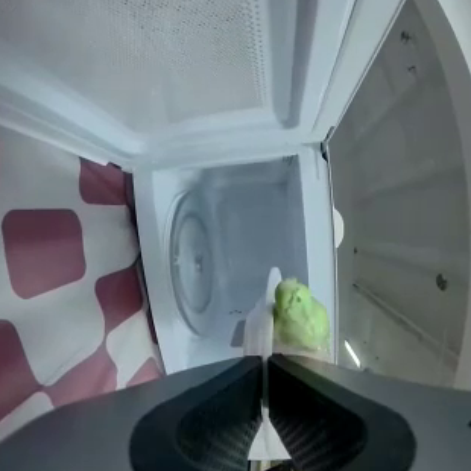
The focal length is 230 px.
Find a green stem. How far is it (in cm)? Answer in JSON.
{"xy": [300, 315], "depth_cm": 11.5}
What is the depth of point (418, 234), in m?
2.768
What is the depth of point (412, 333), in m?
2.903
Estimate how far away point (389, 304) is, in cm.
350.2
